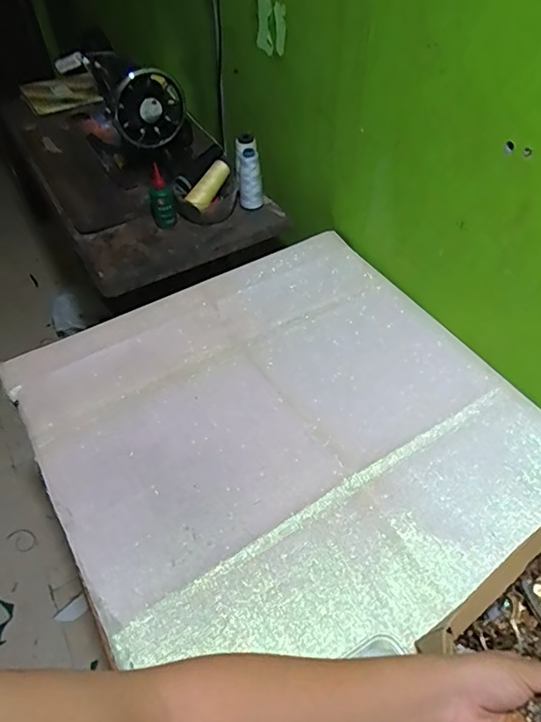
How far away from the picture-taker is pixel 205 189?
3.220 feet

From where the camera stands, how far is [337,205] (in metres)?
0.944

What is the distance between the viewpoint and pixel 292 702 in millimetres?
329

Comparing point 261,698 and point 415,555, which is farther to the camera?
point 415,555

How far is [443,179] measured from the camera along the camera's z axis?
67.9cm

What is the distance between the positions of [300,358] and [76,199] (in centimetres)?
69.4

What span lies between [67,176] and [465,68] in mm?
851

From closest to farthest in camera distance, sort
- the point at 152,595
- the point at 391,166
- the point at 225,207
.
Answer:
the point at 152,595
the point at 391,166
the point at 225,207

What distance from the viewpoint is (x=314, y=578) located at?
21.78 inches

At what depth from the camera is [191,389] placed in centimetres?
73.3

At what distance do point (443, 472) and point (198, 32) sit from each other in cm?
125.0

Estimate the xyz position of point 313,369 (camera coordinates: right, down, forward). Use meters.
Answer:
(0.063, 0.012, 0.748)

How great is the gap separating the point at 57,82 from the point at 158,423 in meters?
1.167

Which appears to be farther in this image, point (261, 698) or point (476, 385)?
point (476, 385)

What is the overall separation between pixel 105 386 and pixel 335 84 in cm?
60.5

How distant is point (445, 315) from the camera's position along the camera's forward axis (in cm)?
79.9

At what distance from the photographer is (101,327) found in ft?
2.639

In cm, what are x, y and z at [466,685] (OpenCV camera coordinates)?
(14.1, 23.4, 36.3)

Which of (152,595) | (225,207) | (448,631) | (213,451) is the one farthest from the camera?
(225,207)

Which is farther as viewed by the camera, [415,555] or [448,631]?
[415,555]

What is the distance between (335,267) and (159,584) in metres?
0.580

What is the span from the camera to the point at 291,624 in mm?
526

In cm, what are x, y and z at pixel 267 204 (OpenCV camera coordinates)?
(-0.6, -32.0, 102.9)
